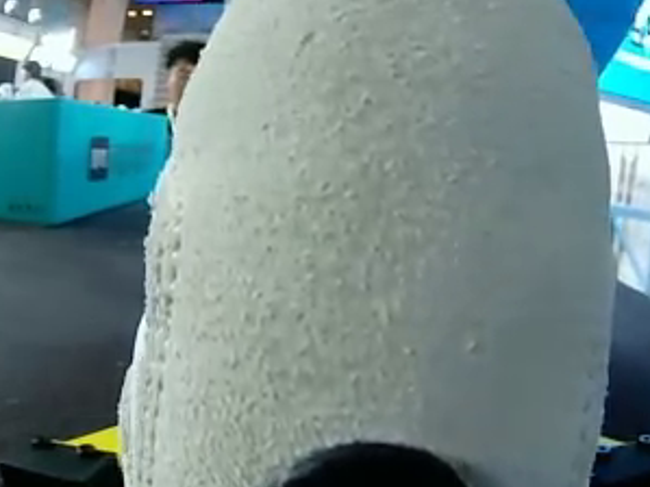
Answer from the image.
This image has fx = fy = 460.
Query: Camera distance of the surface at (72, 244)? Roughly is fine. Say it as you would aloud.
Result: thirty-eight centimetres
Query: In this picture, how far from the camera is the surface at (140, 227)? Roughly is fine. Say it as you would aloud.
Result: forty-nine centimetres
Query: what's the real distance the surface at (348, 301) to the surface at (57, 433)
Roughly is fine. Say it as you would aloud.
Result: fourteen centimetres
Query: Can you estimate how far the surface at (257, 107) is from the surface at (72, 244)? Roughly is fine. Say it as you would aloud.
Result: forty centimetres
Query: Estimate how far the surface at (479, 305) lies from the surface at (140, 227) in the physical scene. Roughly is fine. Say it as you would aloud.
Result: fifty centimetres
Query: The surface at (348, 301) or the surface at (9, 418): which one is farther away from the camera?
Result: the surface at (9, 418)
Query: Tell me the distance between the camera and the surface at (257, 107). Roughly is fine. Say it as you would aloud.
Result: five centimetres
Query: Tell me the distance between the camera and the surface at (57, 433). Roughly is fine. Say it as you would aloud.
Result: thirteen centimetres
